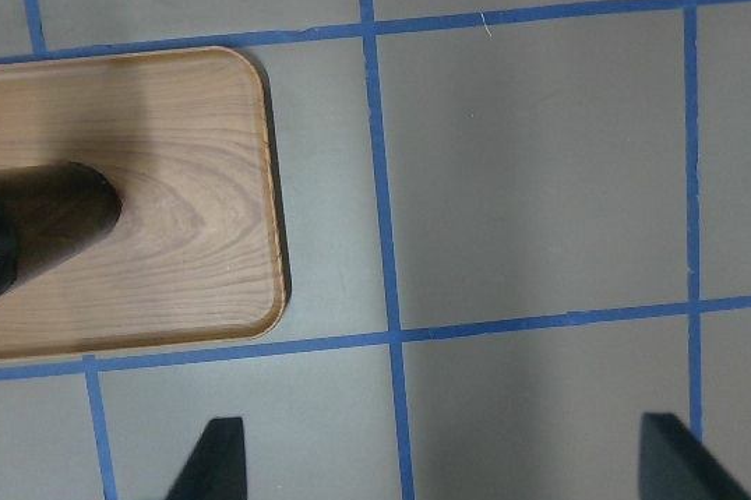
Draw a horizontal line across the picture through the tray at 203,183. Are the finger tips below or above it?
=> Below.
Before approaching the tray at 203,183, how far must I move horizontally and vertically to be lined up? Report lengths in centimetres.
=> Left by 15.6 cm / up by 3.1 cm.
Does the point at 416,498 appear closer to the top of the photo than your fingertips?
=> No.
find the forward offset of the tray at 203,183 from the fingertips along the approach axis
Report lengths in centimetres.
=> Around 33.8 cm.
